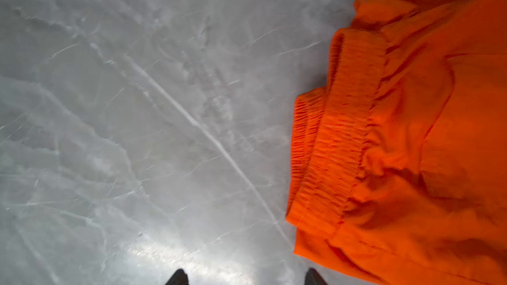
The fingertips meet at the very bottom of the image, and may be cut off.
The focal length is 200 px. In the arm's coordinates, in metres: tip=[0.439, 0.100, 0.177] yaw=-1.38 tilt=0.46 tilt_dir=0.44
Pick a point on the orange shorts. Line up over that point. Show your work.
Orange shorts: at (406, 207)
Spot straight below the gripper: (257, 202)
Gap right in the picture ≈ 0.141 m
Gap up in the picture ≈ 0.008 m (as if seen from straight overhead; perspective puts the point's pixel below the landing spot)
Picture right, in the arm's axes = (cos(yaw), sin(yaw)) = (cos(-1.38), sin(-1.38)) = (0.190, -0.982)
Picture up, in the arm's axes = (-sin(yaw), cos(yaw)) = (0.982, 0.190)
Move = gap right × picture right + gap up × picture up = 0.141 × (0.190, -0.982) + 0.008 × (0.982, 0.190) = (0.035, -0.137) m
New position = tip + move = (0.439, 0.100) + (0.035, -0.137) = (0.474, -0.037) m
Length of the move = √(0.035² + (-0.137)²) = 0.141 m
Lined up to begin with (within 0.02 m)? 0.141 ≥ 0.02, so no
